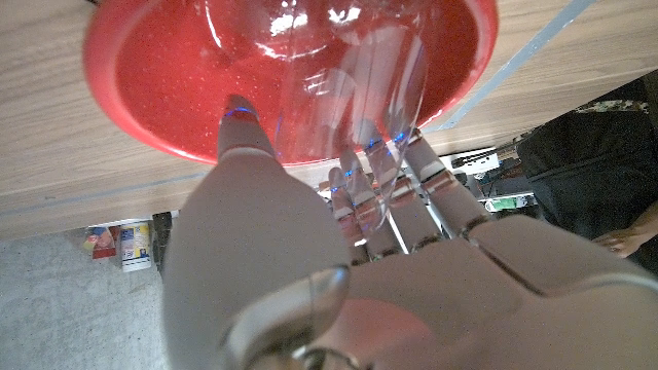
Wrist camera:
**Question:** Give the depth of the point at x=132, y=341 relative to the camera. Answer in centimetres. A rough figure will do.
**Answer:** 108 cm

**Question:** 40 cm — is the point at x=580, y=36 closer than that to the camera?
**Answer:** Yep

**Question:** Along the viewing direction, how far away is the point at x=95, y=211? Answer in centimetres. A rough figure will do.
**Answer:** 48 cm

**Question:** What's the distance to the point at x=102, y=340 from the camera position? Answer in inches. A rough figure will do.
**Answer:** 38 in

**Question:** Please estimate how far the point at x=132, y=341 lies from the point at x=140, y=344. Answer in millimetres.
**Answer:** 54 mm

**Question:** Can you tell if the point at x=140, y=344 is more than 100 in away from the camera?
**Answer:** Nope

